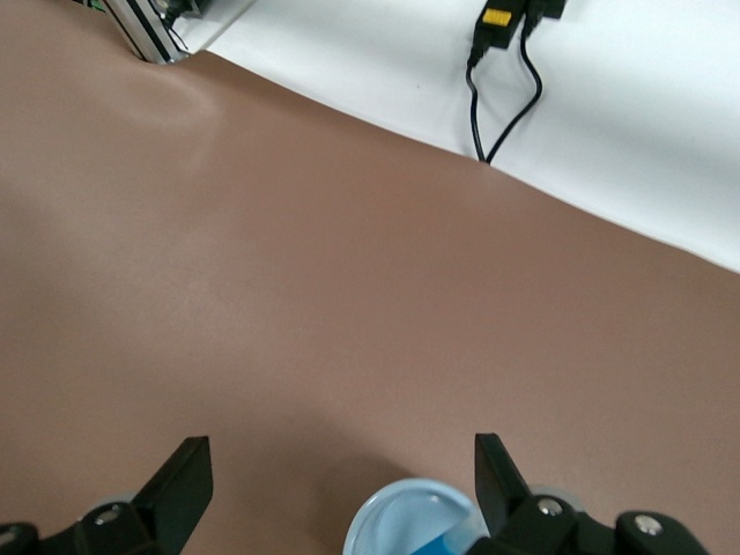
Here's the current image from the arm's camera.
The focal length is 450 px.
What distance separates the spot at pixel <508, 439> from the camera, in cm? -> approx. 35.6 centimeters
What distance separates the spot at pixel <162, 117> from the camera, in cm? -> approx. 54.4 centimeters
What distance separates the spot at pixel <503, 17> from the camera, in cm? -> approx. 51.4 centimeters
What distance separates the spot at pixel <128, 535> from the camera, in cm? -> approx. 9.5 centimeters
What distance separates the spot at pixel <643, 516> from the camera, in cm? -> approx. 9.7 centimeters
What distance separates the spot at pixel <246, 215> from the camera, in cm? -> approx. 47.7 centimeters
